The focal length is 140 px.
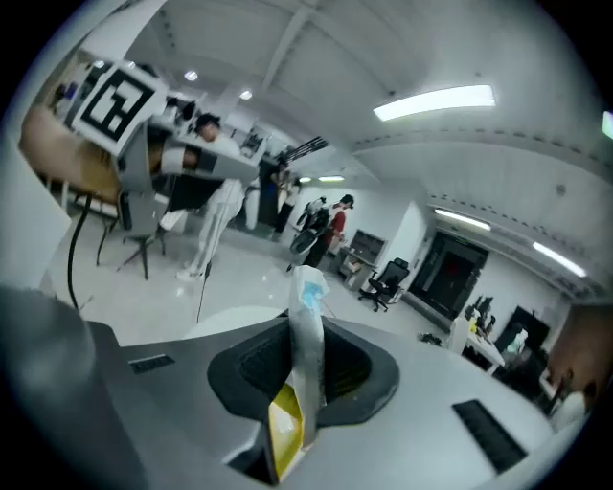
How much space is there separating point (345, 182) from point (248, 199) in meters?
3.848

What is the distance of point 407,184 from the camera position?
8.729ft

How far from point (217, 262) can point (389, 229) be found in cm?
319.9

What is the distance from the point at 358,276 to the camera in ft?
9.426

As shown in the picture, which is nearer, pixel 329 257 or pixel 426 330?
pixel 426 330

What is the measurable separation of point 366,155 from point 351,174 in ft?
4.450

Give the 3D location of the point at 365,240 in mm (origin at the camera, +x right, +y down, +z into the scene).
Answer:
(1328, -119, 3217)

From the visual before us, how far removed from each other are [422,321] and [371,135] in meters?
4.245

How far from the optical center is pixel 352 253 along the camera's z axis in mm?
3255

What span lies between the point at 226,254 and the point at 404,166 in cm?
367.1

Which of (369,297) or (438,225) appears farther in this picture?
(438,225)

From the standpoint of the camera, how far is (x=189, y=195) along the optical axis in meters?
0.123

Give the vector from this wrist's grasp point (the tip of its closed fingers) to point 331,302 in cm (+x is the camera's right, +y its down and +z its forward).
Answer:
(36.9, 82.5, 200.4)

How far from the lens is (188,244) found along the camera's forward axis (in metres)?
1.650

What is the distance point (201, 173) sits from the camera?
0.341ft

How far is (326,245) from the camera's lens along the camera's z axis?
89.54 inches

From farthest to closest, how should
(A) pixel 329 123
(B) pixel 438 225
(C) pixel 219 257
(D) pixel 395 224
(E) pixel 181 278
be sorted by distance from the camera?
1. (B) pixel 438 225
2. (D) pixel 395 224
3. (A) pixel 329 123
4. (C) pixel 219 257
5. (E) pixel 181 278

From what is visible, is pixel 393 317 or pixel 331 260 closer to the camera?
pixel 393 317

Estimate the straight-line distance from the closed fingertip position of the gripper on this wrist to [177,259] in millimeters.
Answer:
1871

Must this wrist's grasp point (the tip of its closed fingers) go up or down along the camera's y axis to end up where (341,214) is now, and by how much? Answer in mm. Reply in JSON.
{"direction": "up", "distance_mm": 538}

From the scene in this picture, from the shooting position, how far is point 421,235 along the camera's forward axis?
322.3cm

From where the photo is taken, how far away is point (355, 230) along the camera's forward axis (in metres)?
3.549

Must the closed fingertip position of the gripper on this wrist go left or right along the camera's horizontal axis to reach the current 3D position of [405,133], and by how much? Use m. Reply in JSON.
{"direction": "right", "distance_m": 1.468}

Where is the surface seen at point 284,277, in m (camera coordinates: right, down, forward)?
(-0.379, 0.509, 2.293)

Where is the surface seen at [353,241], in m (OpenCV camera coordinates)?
(1.128, -0.103, 3.468)

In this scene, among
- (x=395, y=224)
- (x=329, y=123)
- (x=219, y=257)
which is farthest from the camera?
(x=395, y=224)

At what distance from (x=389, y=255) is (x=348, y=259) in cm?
95.4
